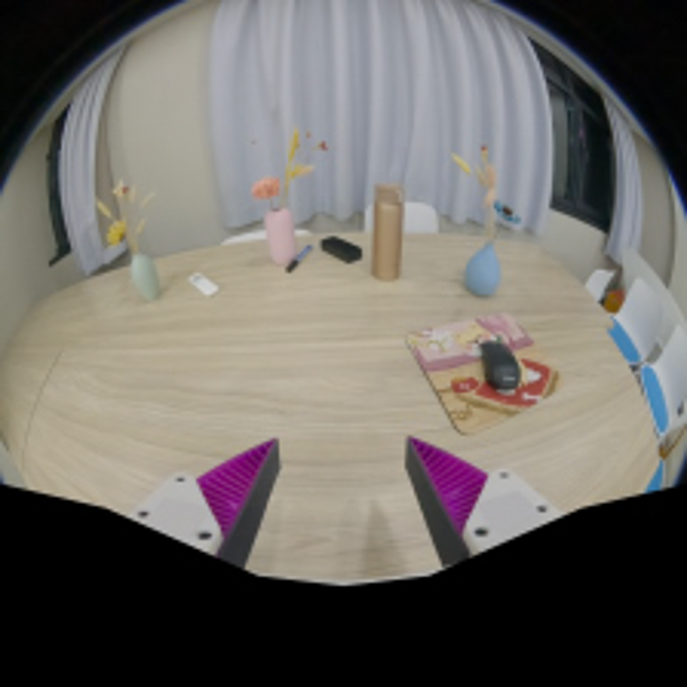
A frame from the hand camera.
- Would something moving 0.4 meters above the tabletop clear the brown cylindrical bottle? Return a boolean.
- true
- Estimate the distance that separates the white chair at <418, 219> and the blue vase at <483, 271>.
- 0.745 meters
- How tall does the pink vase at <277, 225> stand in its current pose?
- 0.140 meters
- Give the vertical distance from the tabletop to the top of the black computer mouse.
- 0.036 meters
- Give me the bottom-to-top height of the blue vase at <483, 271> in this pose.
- 0.115 meters
